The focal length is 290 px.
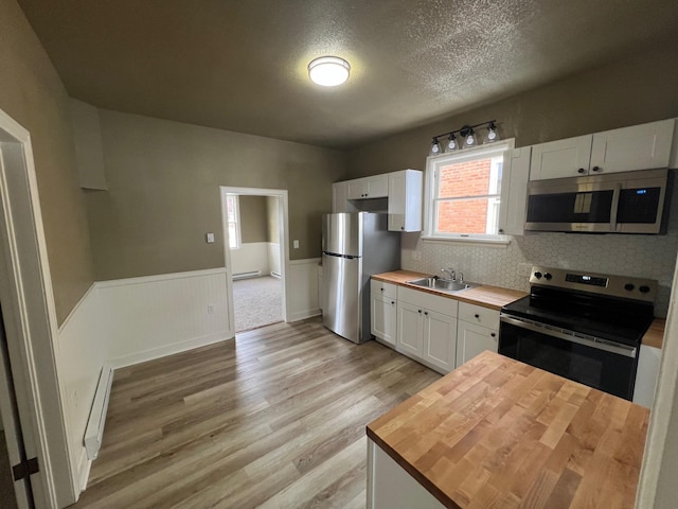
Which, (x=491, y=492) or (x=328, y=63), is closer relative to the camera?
(x=491, y=492)

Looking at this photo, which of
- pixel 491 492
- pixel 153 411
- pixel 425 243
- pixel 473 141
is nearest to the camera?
pixel 491 492

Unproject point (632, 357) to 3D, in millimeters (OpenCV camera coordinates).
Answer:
(1696, 596, 1654)

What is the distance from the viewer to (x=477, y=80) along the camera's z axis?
2314 millimetres

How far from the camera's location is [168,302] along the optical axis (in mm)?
3361

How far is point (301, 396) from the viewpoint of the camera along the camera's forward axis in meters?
2.58

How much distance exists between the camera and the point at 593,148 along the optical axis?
2020mm

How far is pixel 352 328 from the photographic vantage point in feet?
12.0

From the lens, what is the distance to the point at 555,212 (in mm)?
2188

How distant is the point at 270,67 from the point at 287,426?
2705 mm

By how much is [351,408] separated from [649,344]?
78.9 inches

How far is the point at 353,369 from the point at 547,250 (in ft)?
7.03

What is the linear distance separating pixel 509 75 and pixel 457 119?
873mm

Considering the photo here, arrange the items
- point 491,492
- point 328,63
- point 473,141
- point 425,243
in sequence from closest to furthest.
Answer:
point 491,492 < point 328,63 < point 473,141 < point 425,243

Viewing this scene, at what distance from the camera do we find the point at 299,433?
2152mm

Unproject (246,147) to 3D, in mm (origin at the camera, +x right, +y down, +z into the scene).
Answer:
(-1215, -1396, 3760)

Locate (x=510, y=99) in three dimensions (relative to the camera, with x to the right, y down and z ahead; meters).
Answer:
(1.60, -1.45, 2.69)

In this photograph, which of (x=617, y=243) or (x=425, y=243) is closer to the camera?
(x=617, y=243)

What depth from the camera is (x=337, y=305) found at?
3854mm

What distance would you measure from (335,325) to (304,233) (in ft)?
4.82

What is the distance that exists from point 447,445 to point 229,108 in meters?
3.19

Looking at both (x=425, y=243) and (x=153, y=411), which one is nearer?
(x=153, y=411)

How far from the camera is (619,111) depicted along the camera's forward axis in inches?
83.8
